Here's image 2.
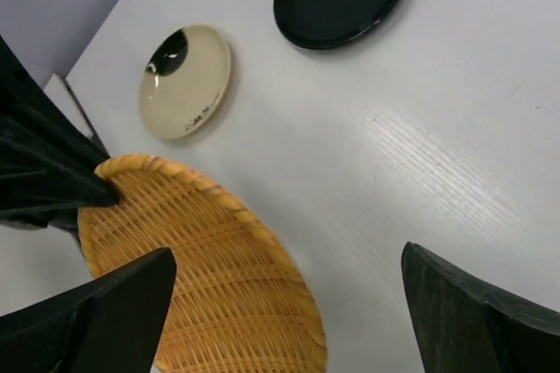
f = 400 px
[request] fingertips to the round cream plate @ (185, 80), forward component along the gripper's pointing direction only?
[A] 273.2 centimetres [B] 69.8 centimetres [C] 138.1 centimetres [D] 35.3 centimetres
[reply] [D]
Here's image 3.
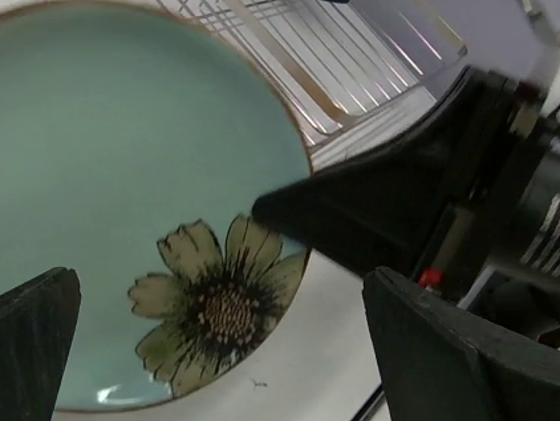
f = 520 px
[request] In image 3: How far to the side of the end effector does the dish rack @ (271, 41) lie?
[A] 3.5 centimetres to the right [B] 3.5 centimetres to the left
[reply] [A]
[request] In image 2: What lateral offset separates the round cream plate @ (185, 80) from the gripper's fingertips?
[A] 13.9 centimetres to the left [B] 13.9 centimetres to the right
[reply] [A]
